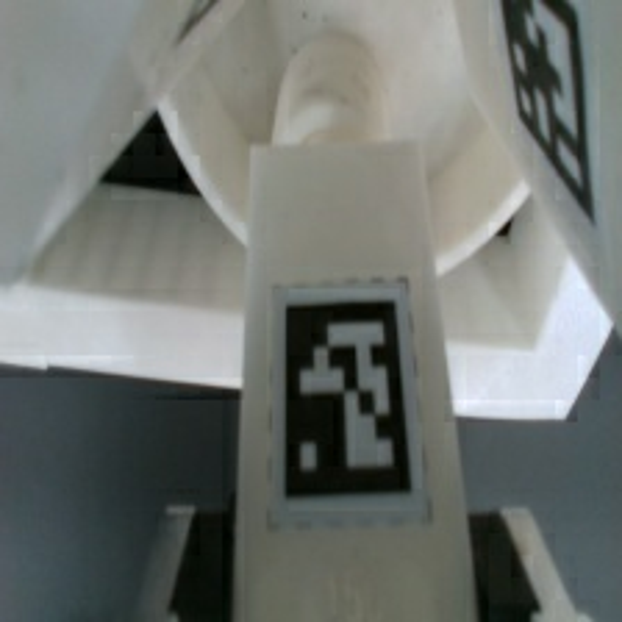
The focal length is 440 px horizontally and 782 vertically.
Input: Please verify whether the lens is less than 66 mm from the surface at (562, 401).
A: Yes B: No
Output: B
Input: Of the two, the surface at (51, 531) and the surface at (1, 320), which is closest to the camera?
A: the surface at (51, 531) B: the surface at (1, 320)
Output: B
Input: Are the camera and the surface at (137, 312) separated by more than 200 mm?
A: No B: Yes
Output: A
Input: How much distance separates the camera from the surface at (515, 406)?
A: 669 mm B: 146 mm C: 242 mm D: 403 mm
Output: B
